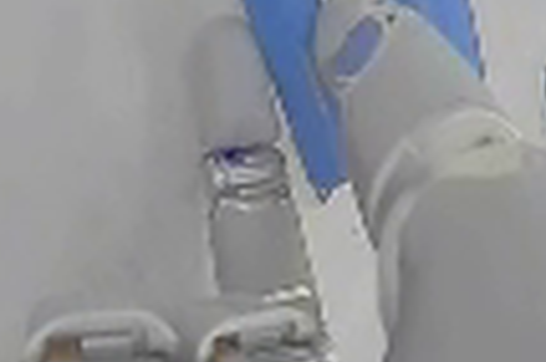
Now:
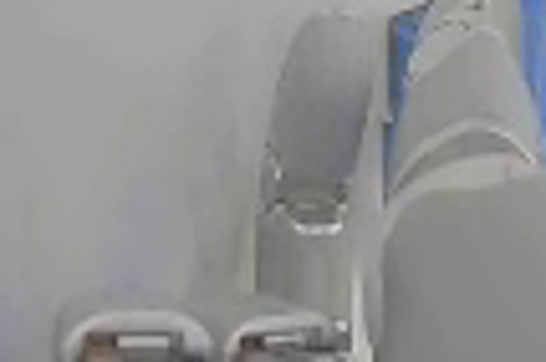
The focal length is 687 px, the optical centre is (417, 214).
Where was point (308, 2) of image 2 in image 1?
out of view
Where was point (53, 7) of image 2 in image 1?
out of view
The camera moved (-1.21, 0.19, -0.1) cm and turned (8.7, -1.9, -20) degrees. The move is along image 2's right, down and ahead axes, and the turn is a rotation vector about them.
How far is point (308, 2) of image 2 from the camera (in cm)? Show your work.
Same point in image 1: out of view, so can't triangulate
Depth ≈ 13.8 cm
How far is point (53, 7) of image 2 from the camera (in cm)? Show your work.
Same point in image 1: out of view, so can't triangulate
Depth ≈ 9.7 cm
